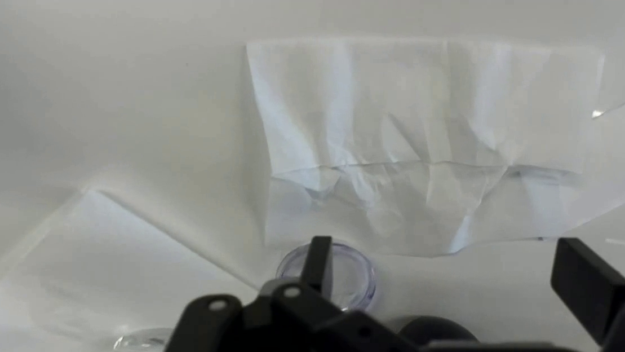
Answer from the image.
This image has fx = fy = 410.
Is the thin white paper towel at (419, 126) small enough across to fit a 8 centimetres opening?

no

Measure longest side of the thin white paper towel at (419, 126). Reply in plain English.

The overall length of the thin white paper towel at (419, 126) works out to 22.4 centimetres.

